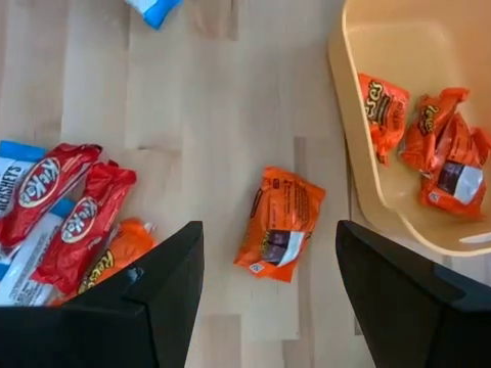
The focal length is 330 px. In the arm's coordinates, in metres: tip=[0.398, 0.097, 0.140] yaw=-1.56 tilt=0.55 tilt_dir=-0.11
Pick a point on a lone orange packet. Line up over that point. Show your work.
Lone orange packet: pixel (278, 222)
Spot straight below the gripper: (249, 241)
Gap right in the image ≈ 0.020 m
Gap up in the image ≈ 0.013 m
Image right, in the arm's axes = (cos(yaw), sin(yaw)) = (cos(-1.56), sin(-1.56)) = (0.011, -1.000)
Image up, in the arm's axes = (-sin(yaw), cos(yaw)) = (1.000, 0.011)
Move = gap right × image right + gap up × image up = 0.020 × (0.011, -1.000) + 0.013 × (1.000, 0.011) = (0.013, -0.020) m
Goal = tip + move = (0.398, 0.097) + (0.013, -0.020) = (0.411, 0.077) m
Length of the move = √(0.013² + (-0.020)²) = 0.024 m
Already lined up (within 0.02 m)? 0.024 ≥ 0.02, so no
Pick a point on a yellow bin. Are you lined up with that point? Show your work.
Yellow bin: pixel (454, 61)
Spot straight below the gripper: (249, 241)
Gap right in the image ≈ 0.183 m
Gap up in the image ≈ 0.156 m
Image right, in the arm's axes = (cos(yaw), sin(yaw)) = (cos(-1.56), sin(-1.56)) = (0.011, -1.000)
Image up, in the arm's axes = (-sin(yaw), cos(yaw)) = (1.000, 0.011)
Move = gap right × image right + gap up × image up = 0.183 × (0.011, -1.000) + 0.156 × (1.000, 0.011) = (0.158, -0.181) m
Goal = tip + move = (0.398, 0.097) + (0.158, -0.181) = (0.556, -0.084) m
Length of the move = √(0.158² + (-0.181)²) = 0.240 m
Lined up (within 0.02 m)? 0.240 ≥ 0.02, so no
